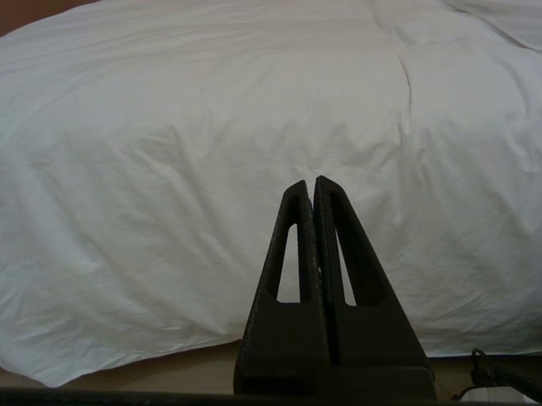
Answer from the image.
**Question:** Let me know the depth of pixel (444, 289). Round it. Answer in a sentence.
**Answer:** The distance between the lens and pixel (444, 289) is 54 cm.

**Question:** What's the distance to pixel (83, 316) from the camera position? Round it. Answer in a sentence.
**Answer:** Pixel (83, 316) lies at roughly 58 cm from the camera.

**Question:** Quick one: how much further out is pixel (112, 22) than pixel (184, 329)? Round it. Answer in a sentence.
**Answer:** The depth of pixel (112, 22) exceeds that of pixel (184, 329) by 32 cm.

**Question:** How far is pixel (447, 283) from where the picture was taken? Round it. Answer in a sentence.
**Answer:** From the lens, pixel (447, 283) is about 54 cm away.

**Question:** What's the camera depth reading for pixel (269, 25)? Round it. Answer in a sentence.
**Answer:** Along the camera's viewing axis, pixel (269, 25) is 81 cm out.

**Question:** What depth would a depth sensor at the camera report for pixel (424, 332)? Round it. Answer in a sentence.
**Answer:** The distance between the lens and pixel (424, 332) is 58 cm.

